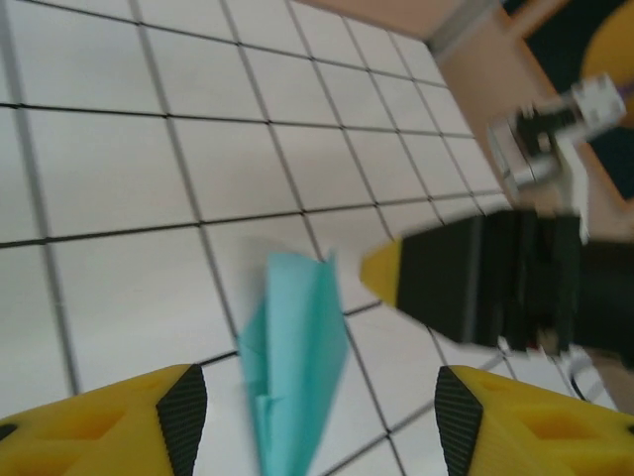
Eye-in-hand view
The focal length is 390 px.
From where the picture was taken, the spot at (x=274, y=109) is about 399 mm away.
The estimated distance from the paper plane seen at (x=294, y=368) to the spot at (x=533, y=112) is 210 mm.
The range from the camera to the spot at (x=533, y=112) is 196 mm.
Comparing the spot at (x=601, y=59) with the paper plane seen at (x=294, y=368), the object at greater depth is the spot at (x=601, y=59).
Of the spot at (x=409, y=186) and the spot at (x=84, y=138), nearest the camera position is the spot at (x=84, y=138).
